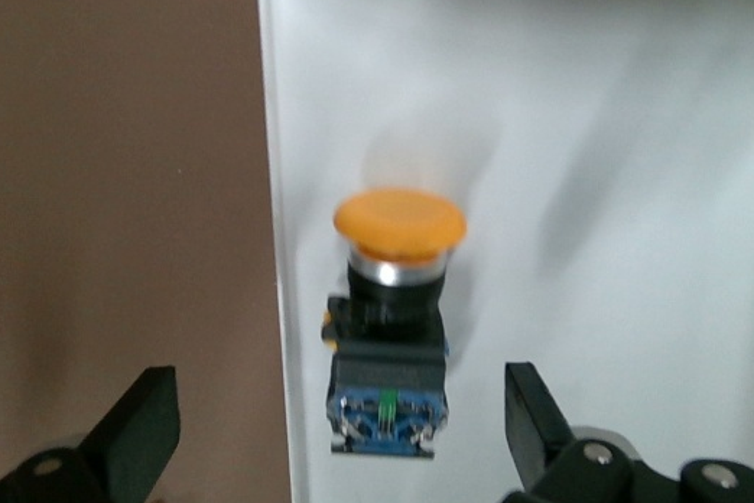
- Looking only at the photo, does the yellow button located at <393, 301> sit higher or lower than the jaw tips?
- Higher.
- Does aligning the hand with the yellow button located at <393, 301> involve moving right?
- Yes.
